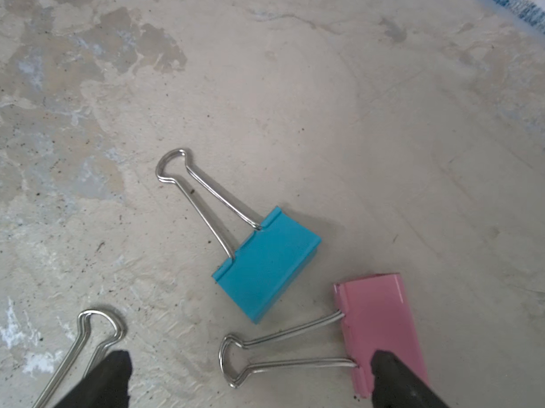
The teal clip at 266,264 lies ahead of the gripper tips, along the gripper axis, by 6 centimetres.
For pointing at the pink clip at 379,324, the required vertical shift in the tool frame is down.
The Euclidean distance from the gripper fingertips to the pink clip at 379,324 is 8 centimetres.
